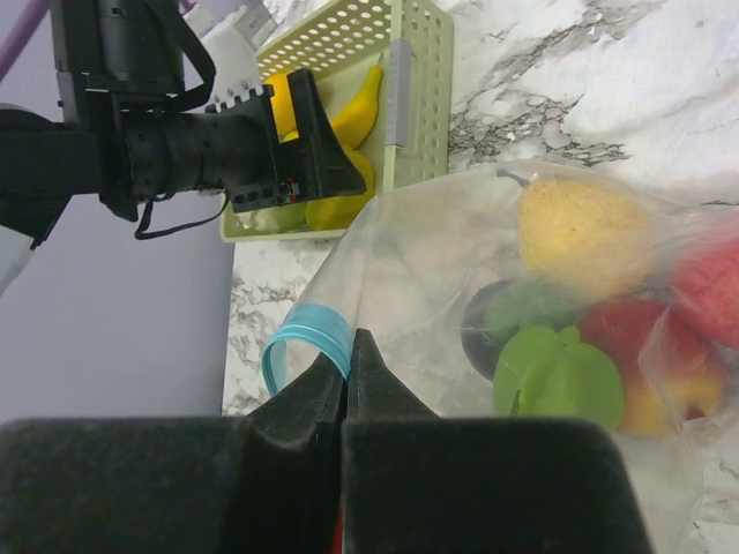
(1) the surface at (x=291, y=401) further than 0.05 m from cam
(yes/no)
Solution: yes
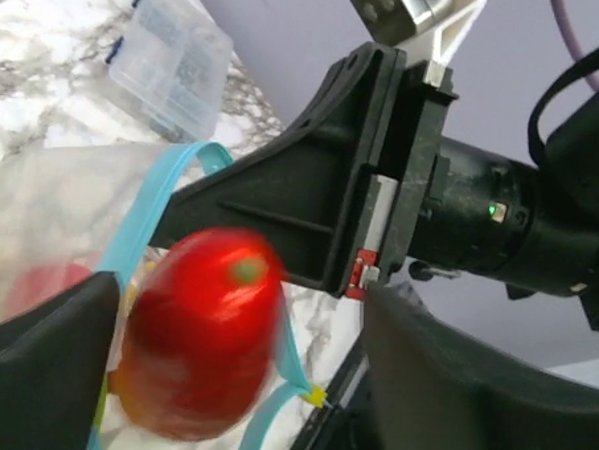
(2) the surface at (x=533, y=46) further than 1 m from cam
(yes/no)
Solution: no
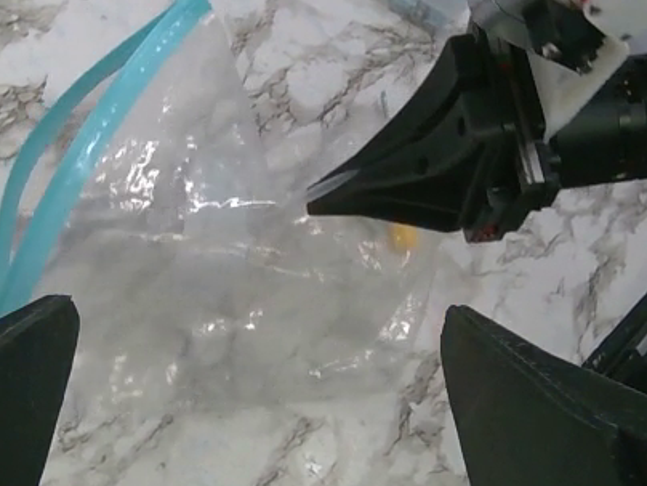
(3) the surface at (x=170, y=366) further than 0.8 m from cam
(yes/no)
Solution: no
